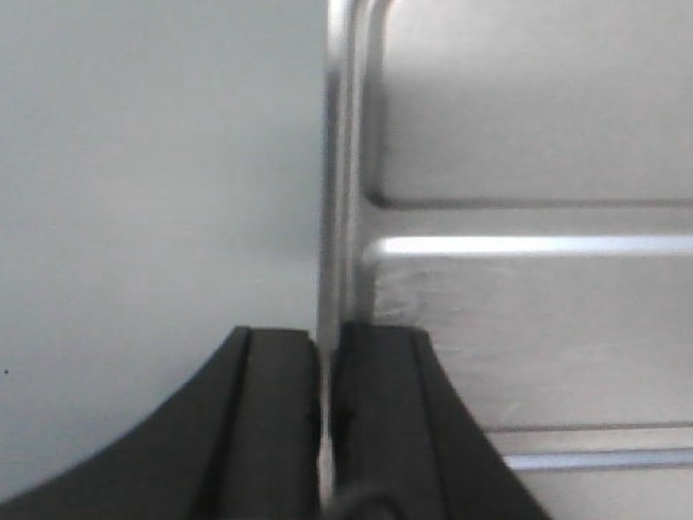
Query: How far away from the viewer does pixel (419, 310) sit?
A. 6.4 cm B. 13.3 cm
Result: B
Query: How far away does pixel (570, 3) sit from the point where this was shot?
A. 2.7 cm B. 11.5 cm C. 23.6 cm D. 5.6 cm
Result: B
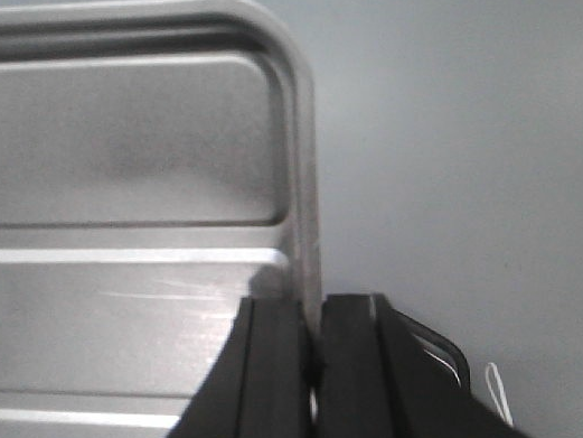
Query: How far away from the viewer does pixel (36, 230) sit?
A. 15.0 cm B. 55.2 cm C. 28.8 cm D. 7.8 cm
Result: A
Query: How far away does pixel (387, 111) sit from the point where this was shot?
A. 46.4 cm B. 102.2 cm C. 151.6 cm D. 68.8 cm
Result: B
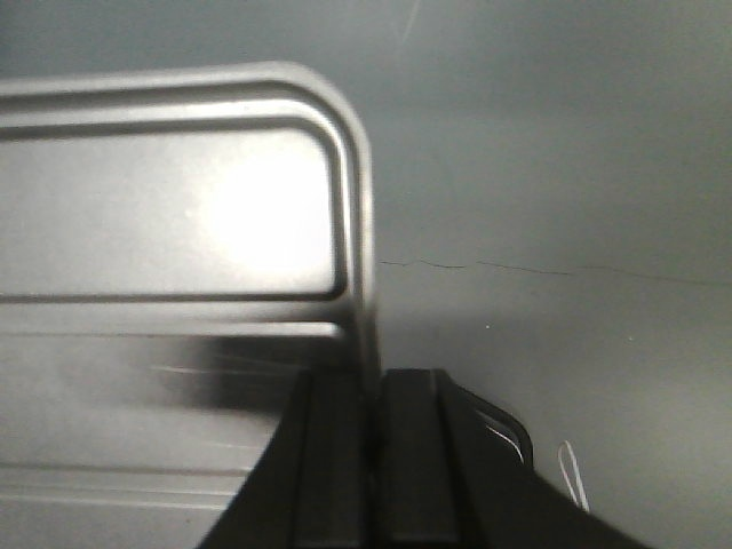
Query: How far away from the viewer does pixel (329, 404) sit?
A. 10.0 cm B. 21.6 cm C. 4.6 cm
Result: A
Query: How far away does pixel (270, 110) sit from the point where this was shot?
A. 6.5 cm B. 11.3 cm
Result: B
